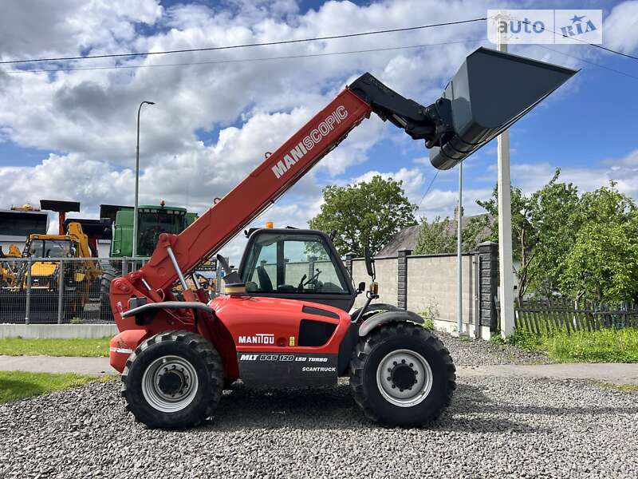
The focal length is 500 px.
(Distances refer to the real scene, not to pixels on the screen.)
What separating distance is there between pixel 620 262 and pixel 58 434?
12248 mm

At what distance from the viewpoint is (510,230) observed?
11.5 meters

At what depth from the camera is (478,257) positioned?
12.4 metres

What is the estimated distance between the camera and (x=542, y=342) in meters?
11.0

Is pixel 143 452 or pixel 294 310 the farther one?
pixel 294 310

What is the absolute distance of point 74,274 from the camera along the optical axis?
1273cm

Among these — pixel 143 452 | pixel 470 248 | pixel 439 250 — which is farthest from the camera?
pixel 439 250

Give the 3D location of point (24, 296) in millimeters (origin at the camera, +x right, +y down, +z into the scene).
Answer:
(-7453, 1442, 12688)

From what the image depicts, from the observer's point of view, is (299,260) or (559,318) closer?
(299,260)

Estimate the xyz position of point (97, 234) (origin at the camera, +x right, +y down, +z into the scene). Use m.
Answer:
(-12.71, -0.30, 28.81)

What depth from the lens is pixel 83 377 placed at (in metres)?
7.72

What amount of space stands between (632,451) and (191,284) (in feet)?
16.5

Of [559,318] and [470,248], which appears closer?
[559,318]

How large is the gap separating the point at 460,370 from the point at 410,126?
4.76 metres

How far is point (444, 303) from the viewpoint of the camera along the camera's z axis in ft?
44.5

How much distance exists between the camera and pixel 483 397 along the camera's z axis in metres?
6.63

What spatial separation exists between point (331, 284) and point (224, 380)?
1625 mm

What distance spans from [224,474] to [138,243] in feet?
42.1

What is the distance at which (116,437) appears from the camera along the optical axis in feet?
15.9

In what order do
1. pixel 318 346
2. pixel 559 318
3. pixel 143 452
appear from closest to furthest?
1. pixel 143 452
2. pixel 318 346
3. pixel 559 318

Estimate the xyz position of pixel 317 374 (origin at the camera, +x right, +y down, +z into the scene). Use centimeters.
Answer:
(-2, 142, 527)

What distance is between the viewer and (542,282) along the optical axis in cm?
2036

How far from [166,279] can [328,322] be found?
6.48 ft
